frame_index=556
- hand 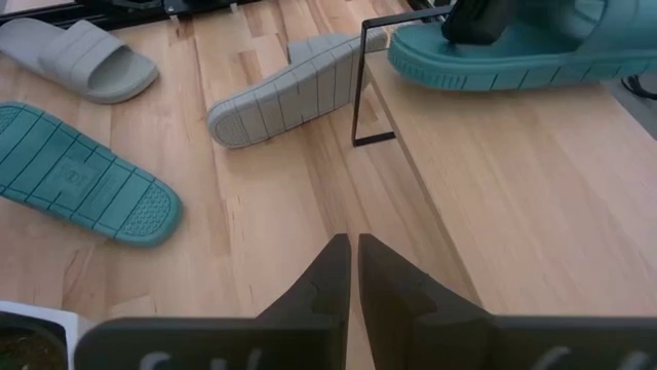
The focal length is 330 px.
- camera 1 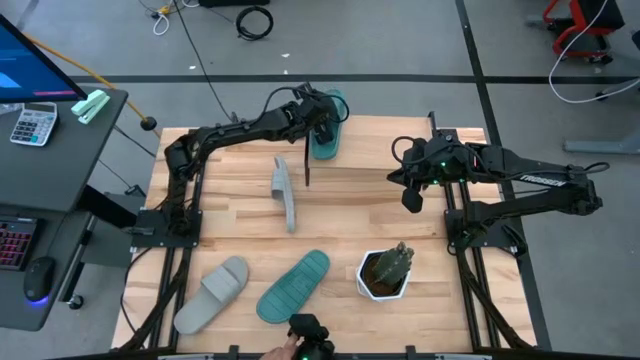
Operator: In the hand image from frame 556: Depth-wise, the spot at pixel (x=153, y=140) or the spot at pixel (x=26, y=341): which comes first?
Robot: the spot at pixel (x=26, y=341)
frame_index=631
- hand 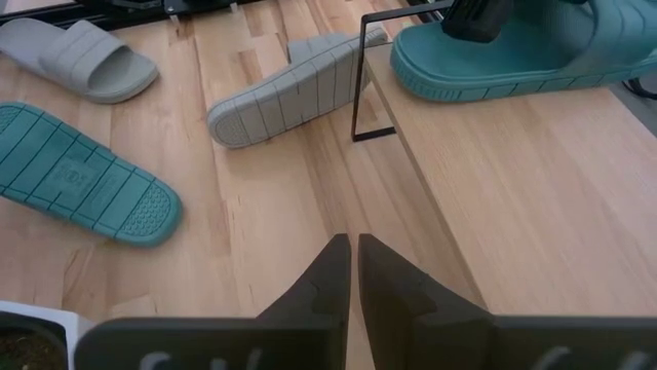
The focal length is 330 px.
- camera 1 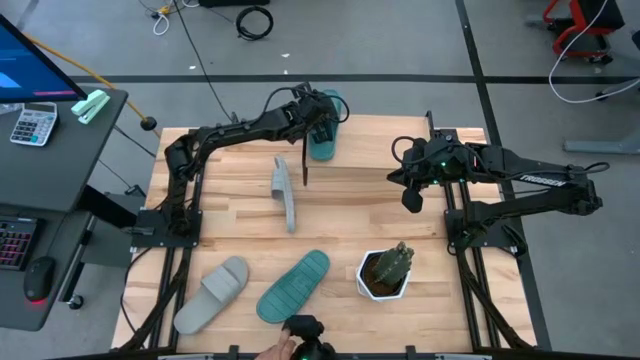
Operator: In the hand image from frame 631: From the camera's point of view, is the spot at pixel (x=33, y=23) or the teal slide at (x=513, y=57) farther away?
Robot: the spot at pixel (x=33, y=23)
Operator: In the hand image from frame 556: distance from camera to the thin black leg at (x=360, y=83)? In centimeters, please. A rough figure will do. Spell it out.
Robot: thirty-five centimetres
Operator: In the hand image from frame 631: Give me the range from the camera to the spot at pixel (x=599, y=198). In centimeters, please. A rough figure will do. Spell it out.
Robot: twenty-four centimetres
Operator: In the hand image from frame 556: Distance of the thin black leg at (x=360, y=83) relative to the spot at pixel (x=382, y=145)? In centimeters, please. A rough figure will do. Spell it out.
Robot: twelve centimetres
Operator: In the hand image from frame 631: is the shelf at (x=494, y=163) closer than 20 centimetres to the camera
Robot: no
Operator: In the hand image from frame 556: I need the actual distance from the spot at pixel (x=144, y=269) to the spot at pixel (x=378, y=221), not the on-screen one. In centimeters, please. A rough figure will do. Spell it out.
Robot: twenty-seven centimetres
